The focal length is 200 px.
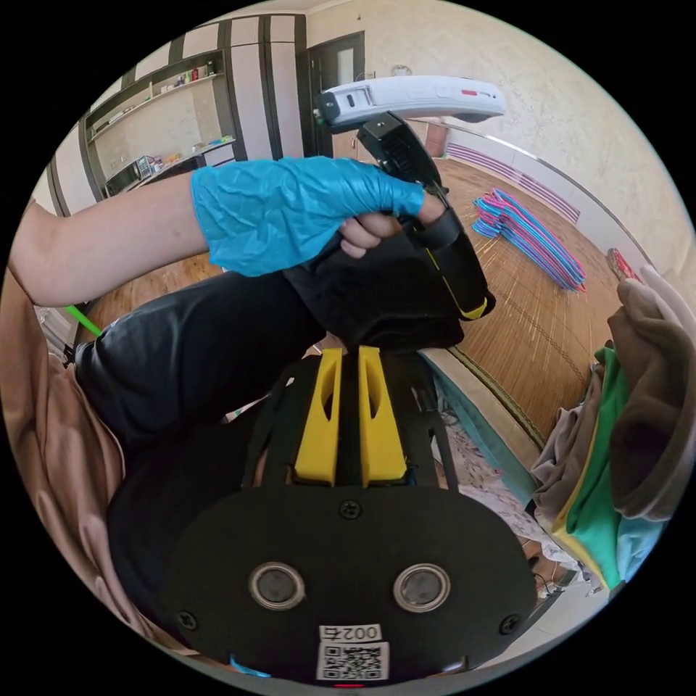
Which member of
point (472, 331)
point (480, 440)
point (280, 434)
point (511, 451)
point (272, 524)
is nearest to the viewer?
point (272, 524)

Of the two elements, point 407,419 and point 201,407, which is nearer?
point 407,419

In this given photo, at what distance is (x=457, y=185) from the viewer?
75.3 cm

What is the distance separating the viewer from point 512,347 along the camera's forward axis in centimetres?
27.2

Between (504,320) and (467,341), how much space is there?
0.114 metres

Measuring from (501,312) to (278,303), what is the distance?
0.382 metres

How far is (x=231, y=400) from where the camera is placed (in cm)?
26.6

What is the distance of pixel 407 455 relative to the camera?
6.4cm

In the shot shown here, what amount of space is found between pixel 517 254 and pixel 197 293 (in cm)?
74.8

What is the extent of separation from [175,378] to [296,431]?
220 millimetres

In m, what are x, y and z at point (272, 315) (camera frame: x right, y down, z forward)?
(-0.110, -0.053, 0.276)

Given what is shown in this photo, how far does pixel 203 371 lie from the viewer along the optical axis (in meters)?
0.215

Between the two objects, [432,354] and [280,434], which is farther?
[432,354]

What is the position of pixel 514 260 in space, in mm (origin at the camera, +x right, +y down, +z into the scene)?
(442, -246, 405)

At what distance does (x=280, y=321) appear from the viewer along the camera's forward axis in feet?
0.934

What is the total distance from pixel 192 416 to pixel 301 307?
222 millimetres

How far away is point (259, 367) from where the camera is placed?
0.922 feet

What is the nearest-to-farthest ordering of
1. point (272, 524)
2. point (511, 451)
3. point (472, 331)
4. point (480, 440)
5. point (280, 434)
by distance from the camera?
point (272, 524) < point (280, 434) < point (511, 451) < point (480, 440) < point (472, 331)

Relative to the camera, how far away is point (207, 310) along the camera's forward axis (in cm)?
22.3

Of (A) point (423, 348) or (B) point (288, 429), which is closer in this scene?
(B) point (288, 429)

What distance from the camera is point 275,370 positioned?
30.6 cm

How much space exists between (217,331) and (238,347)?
0.116ft

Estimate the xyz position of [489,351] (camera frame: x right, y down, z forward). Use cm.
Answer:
(21.1, -0.1, 26.5)
